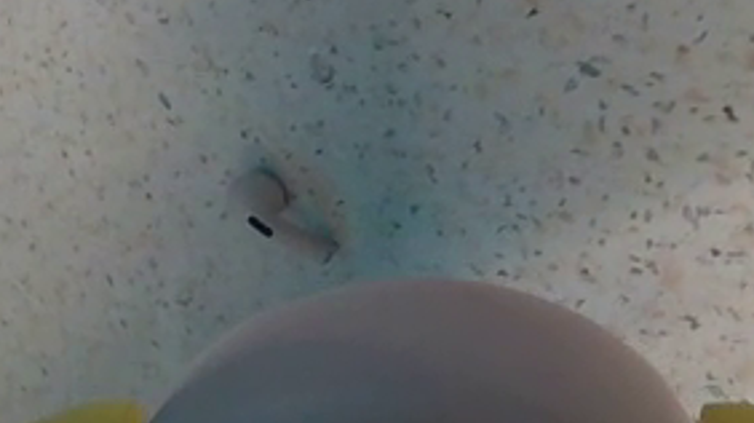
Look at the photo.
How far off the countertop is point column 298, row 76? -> 0.000 metres
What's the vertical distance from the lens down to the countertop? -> 0.173 metres
